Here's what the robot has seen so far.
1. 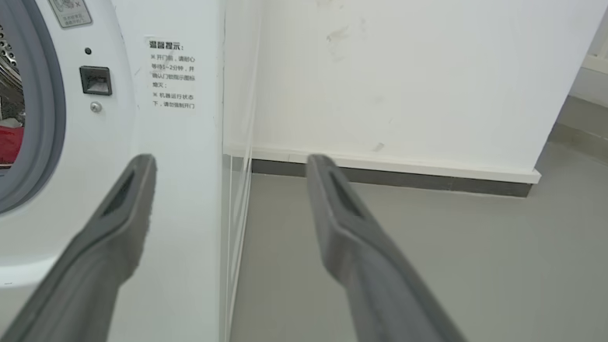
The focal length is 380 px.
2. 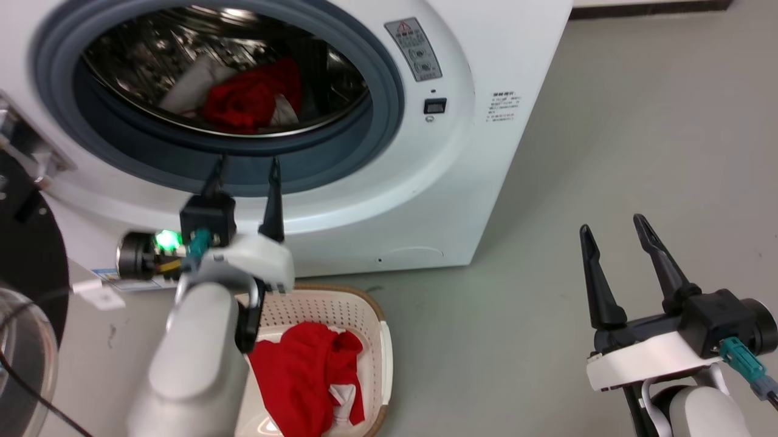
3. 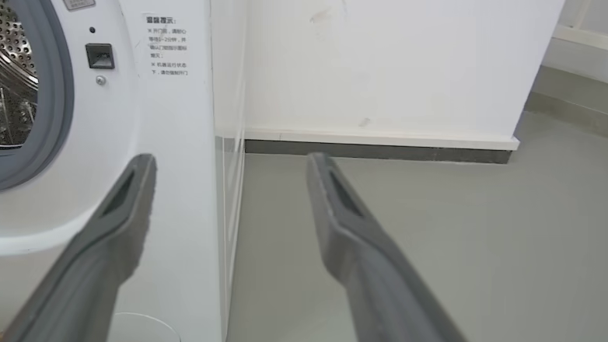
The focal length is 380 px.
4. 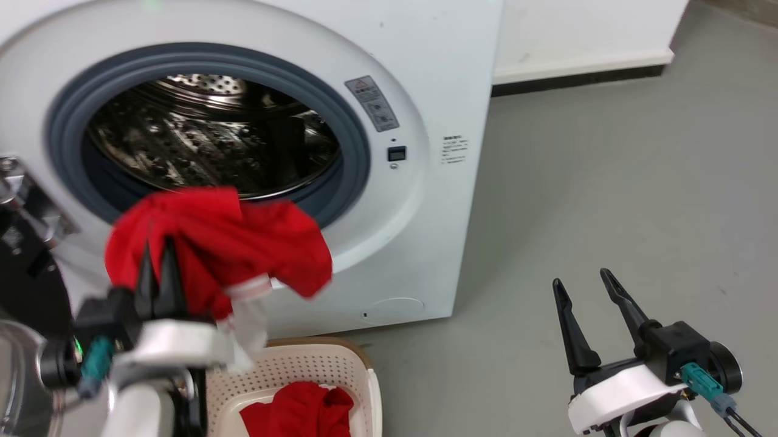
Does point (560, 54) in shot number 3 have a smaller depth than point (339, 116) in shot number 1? no
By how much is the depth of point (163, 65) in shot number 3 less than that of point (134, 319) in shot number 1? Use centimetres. 10.9 cm
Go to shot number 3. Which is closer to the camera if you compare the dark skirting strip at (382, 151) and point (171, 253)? point (171, 253)
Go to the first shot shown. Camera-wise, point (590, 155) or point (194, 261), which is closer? point (194, 261)
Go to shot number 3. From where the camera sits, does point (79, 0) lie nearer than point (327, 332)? yes
